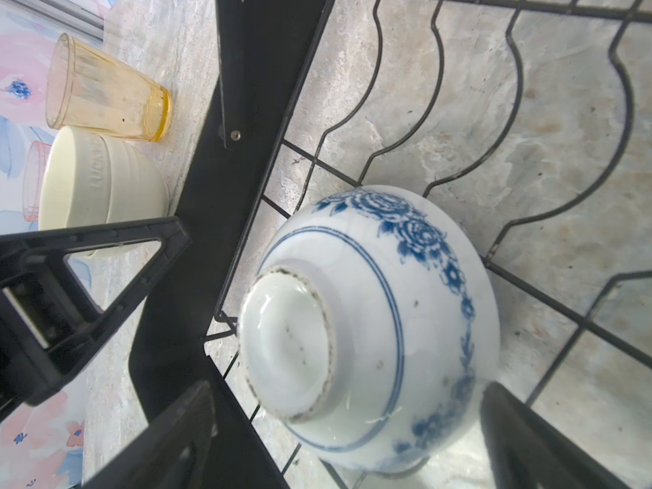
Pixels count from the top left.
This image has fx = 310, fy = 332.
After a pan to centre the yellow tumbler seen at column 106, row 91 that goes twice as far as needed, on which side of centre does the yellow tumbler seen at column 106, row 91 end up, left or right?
Right

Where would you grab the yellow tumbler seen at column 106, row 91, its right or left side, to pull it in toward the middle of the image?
Right

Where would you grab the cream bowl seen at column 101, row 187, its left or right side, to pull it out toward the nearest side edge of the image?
Left

